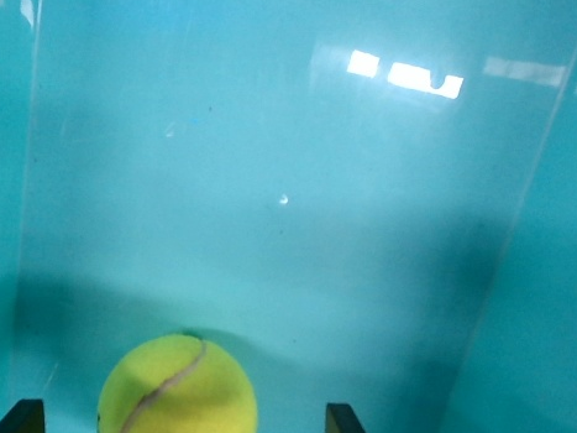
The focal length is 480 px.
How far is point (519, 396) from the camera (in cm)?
19.9
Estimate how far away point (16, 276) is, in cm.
21.2
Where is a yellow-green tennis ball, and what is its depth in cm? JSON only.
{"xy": [177, 417], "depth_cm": 16.7}
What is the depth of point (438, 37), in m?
0.19
